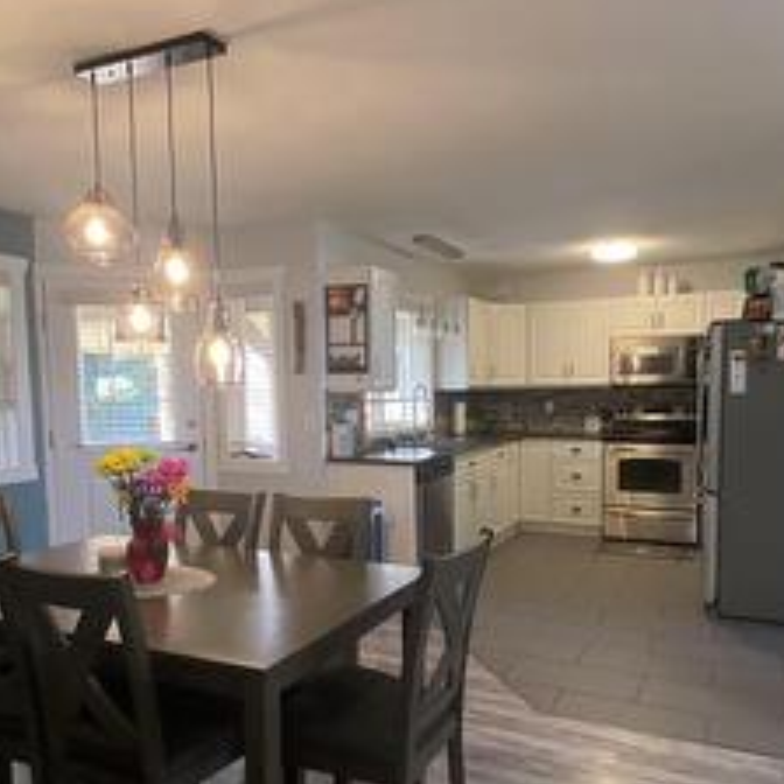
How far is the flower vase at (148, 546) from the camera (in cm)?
243.8
